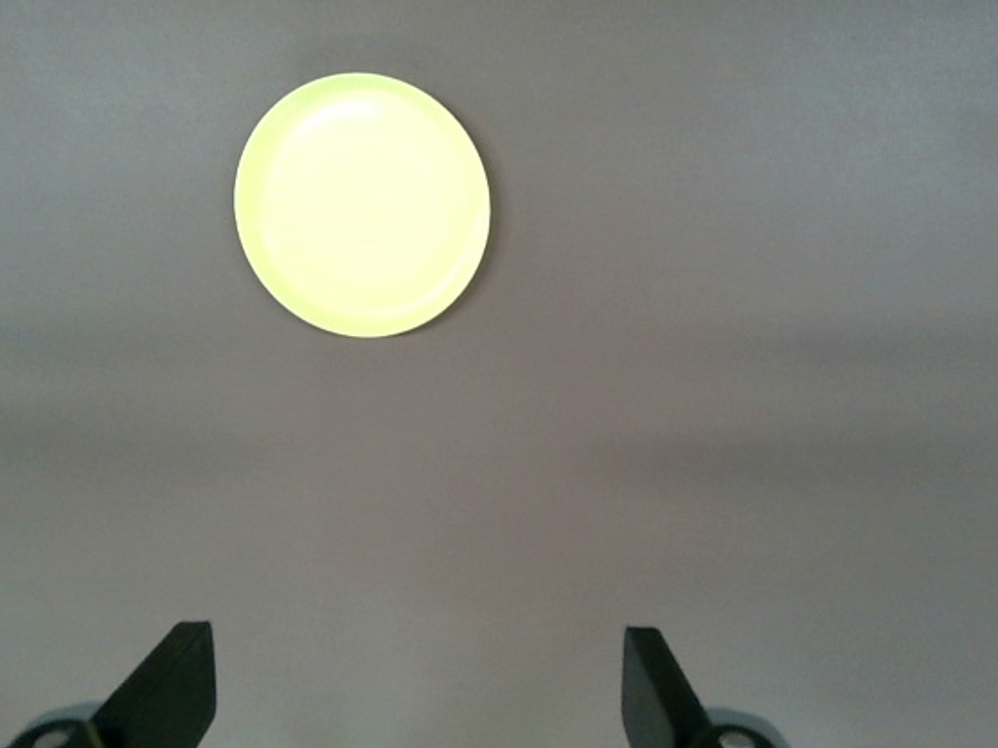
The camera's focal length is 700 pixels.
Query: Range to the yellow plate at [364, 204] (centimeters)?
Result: 51.3
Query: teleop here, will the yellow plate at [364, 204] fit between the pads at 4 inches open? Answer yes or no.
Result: No
